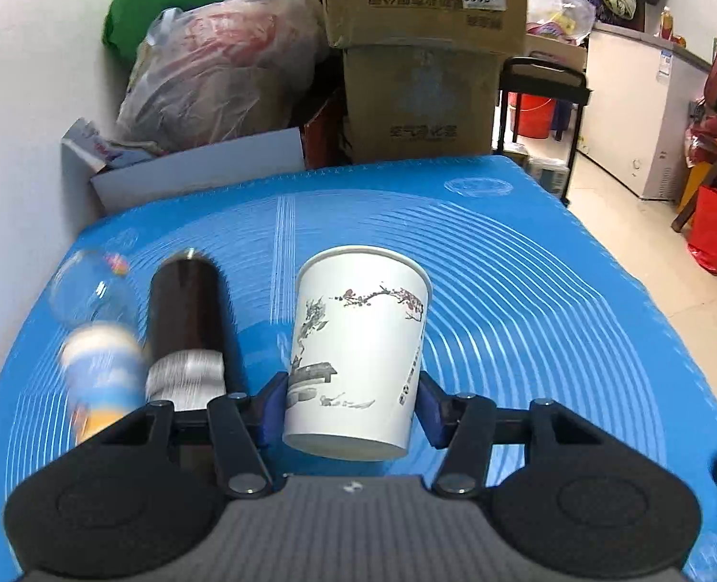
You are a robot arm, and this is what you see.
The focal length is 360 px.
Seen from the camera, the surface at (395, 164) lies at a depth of 492 millimeters.
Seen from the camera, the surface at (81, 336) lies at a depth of 182 millimeters.
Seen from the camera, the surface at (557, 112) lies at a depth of 1872 millimeters.
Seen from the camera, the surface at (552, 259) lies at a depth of 314 millimeters.
